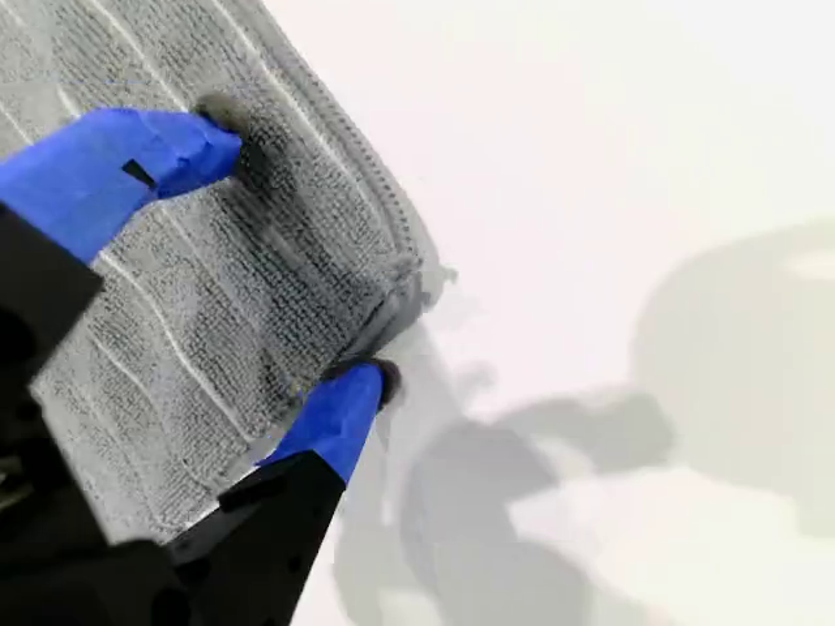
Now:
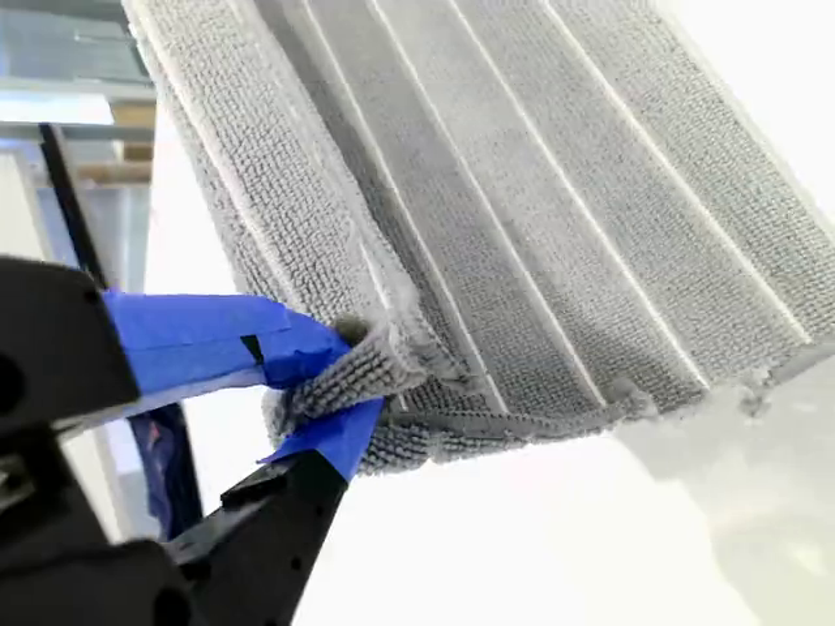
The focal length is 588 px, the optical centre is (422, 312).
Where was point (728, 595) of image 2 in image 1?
out of view
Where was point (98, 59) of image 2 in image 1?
out of view
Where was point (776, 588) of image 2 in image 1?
out of view
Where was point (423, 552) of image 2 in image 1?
out of view
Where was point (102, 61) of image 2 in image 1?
out of view
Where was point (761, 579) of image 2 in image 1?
out of view
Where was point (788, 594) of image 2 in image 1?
out of view
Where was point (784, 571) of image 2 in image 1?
out of view
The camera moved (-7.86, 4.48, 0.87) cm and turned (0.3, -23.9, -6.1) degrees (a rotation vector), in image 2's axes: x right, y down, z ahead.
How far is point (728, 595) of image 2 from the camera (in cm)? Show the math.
Match in image 1: out of view, so can't triangulate
Depth by eye ≈ 18.5 cm
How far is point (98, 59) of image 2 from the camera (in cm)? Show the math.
Match in image 1: out of view, so can't triangulate
Depth by eye ≈ 237.8 cm
